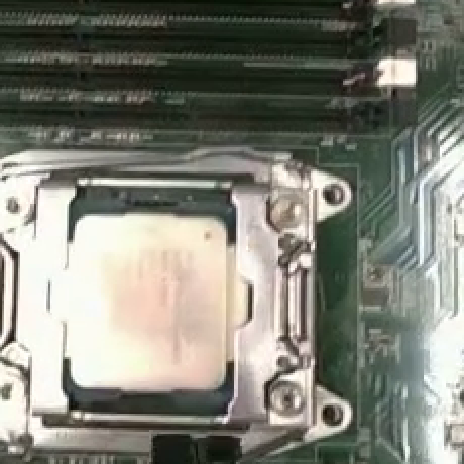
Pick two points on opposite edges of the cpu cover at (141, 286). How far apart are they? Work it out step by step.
True span ~ 7.5 cm
Endpoints: (141, 154), (141, 452)
Span in the image = 452 - 154 = 298 px
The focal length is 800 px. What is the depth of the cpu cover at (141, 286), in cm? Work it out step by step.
Depth = focal length * true span / span in the image = 800 * 7.5 / 298 = 20.1 cm
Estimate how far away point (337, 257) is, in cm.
20.7
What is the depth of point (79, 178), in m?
0.205
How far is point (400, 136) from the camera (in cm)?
21.0
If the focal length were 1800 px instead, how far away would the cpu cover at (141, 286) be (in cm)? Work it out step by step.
Depth = focal length * true span / span in the image = 1800 * 7.5 / 298 = 45.3 cm
